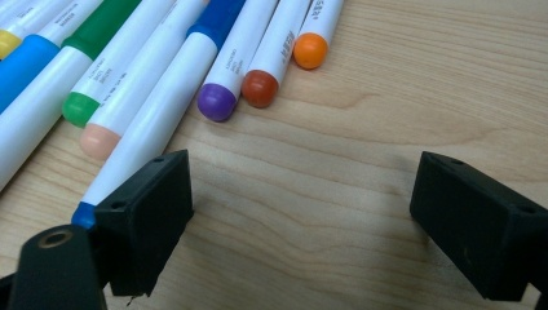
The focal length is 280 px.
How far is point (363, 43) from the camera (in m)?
0.141
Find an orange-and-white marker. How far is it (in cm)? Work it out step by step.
Location: (317, 32)
Edges: (302, 27), (332, 37)
Apparent size = sqrt((332 - 302)**2 + (37 - 27)**2) = 32 px
Physical size ~ 1.5 cm
Distance from the camera = focal length * physical size / apparent size = 280 * 1.5 / 32 = 13.1 cm
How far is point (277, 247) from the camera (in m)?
0.095
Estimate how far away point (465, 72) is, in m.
0.131
